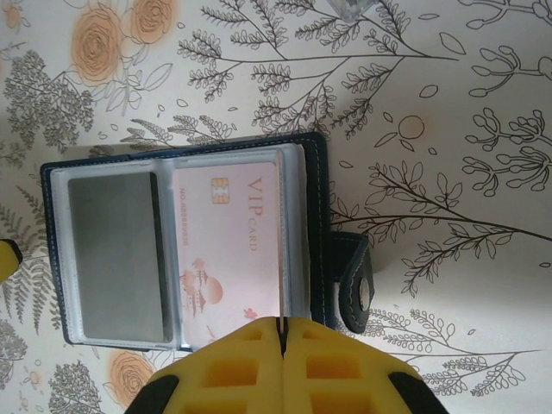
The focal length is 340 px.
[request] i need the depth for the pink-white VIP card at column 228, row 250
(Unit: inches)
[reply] 5.9in
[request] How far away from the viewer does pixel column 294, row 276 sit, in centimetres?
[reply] 13.6cm
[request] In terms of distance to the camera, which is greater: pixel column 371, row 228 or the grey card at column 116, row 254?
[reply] the grey card at column 116, row 254
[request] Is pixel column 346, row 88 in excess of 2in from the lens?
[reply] yes
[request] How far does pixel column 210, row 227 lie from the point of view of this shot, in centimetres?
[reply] 15.3cm
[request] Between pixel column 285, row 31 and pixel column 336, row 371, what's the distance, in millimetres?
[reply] 130mm
